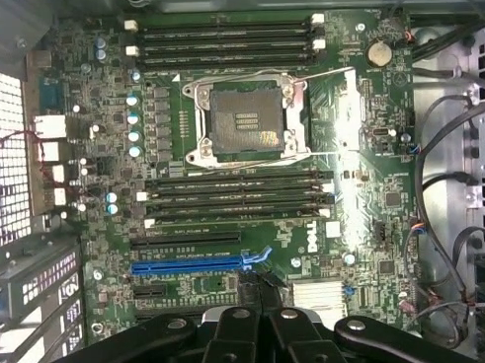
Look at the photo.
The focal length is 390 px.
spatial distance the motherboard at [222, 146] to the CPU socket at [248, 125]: 0.027 meters
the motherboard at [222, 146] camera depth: 0.320 meters
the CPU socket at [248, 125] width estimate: 0.085 meters
